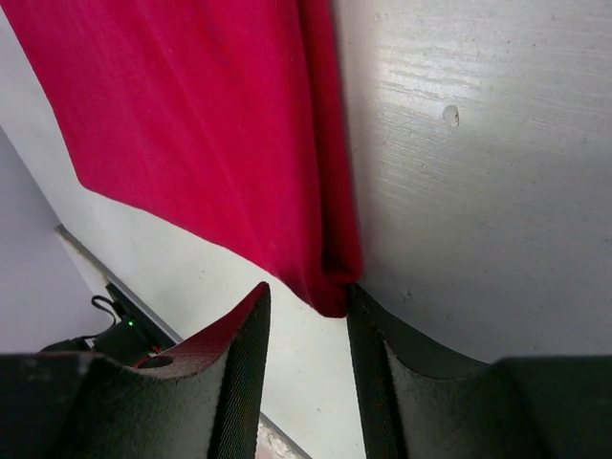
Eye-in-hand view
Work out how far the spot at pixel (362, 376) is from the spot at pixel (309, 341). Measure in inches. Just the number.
3.6
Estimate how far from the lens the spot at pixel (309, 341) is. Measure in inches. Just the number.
7.9
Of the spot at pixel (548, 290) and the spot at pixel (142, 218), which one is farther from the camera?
spot at pixel (142, 218)
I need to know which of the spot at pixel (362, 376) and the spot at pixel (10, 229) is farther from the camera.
spot at pixel (10, 229)
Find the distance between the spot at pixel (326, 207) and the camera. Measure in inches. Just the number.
4.8
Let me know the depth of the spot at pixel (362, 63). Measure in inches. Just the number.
3.6
